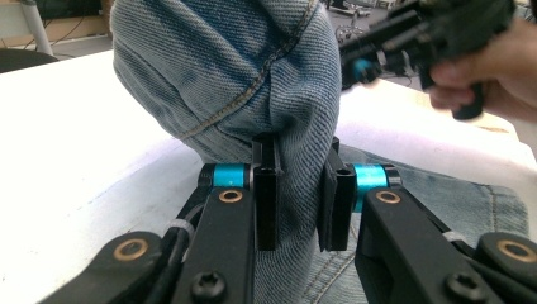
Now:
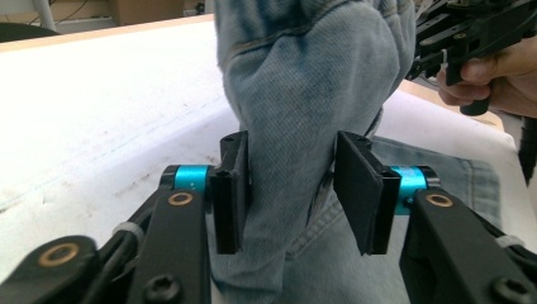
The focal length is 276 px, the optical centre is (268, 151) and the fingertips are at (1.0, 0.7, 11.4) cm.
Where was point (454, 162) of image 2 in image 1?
[471, 188]
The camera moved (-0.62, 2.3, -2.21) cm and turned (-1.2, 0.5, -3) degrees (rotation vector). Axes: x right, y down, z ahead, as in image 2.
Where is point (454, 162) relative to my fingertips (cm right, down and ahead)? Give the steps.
Match in image 1: (471, 188)
Lens distortion: small
Without the rotation = (471, 188) rotated by (1.2, -0.5, 3) degrees = (465, 192)
Disparity in y = 192 − 162 = 30 px
Pixels from centre = 192 − 151 = 41 px
Depth = (focal length × move down − pixels from centre × move ahead) ÷ disparity = (276 × 2.3 − 41 × (-2.21)) ÷ 30 = (634.8 − (-90.61)) ÷ 30 = 725.41 ÷ 30 = 24.2 cm
Right of the camera = (x − centre x) × depth ÷ focal length = (454 − 268) × 24.2 ÷ 276 = 16.3 cm
Down from the camera = (y − centre y) × depth ÷ focal length = (162 − 151) × 24.2 ÷ 276 = 1.0 cm
Offset = (right, down, depth) − fingertips = (16.3, 1.0, 24.2) − (1.0, 0.7, 11.4) = (15.3, 0.3, 12.8) cm
Between the fingers? no
